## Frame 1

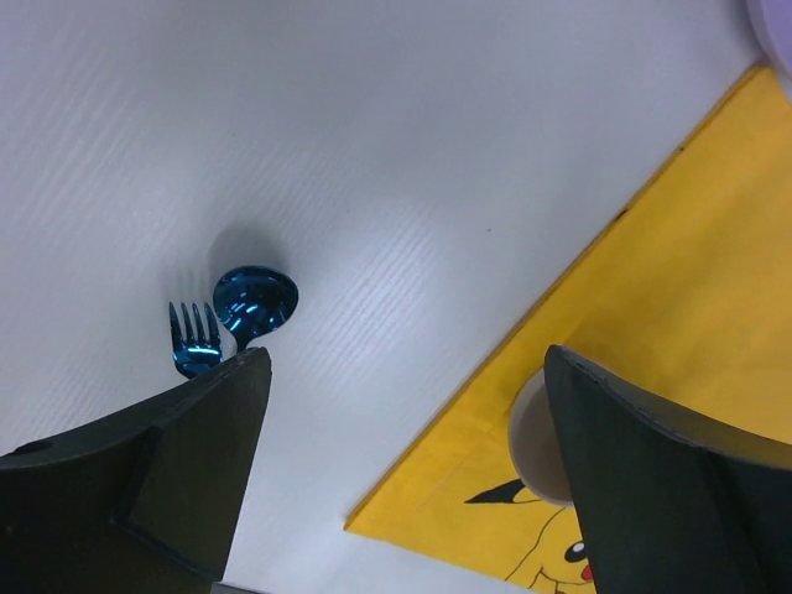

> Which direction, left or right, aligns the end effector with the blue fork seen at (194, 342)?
left
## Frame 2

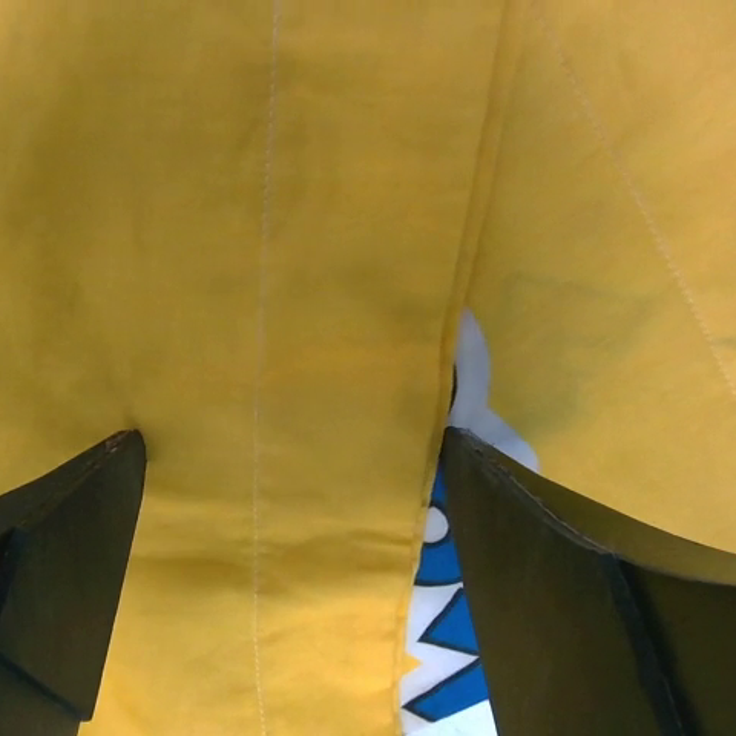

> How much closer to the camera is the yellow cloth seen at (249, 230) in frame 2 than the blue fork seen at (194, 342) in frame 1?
12 centimetres
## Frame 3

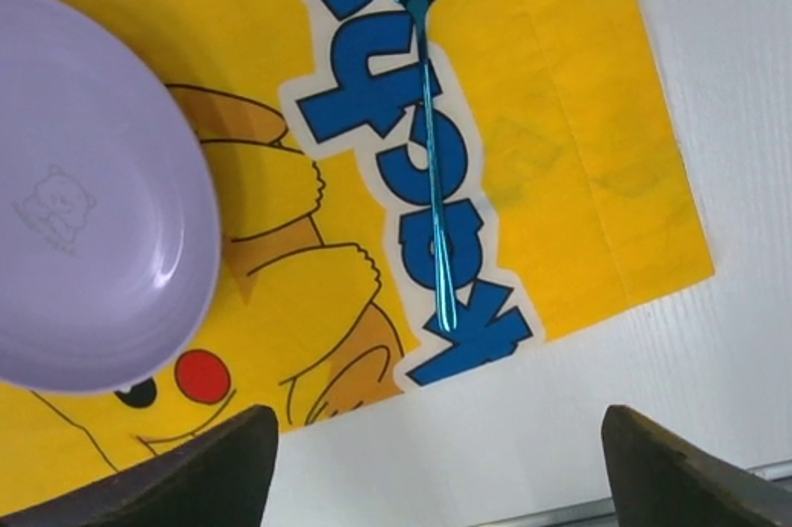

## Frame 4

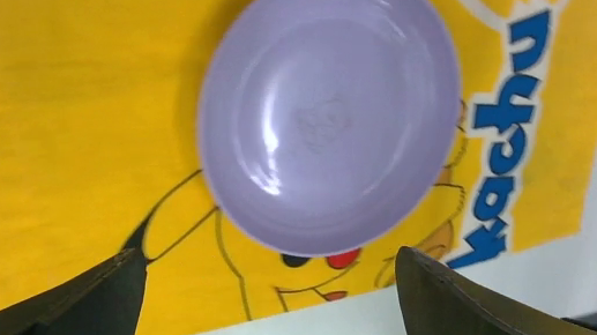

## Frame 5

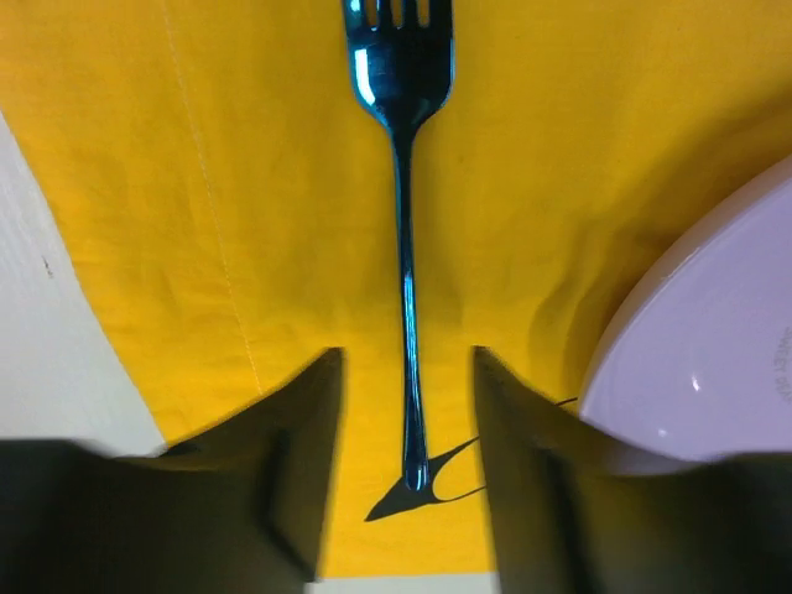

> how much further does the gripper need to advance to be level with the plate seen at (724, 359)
about 1 centimetre
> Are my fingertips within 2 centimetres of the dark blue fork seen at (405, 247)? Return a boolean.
false
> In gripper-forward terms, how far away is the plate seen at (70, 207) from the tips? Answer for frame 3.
about 17 centimetres
